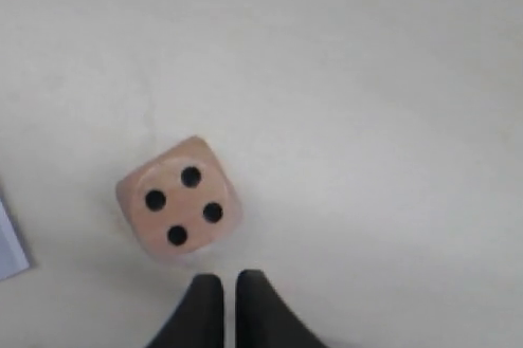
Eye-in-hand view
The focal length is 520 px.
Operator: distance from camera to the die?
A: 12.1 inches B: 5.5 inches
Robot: B
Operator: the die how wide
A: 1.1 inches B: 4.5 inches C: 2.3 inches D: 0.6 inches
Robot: A
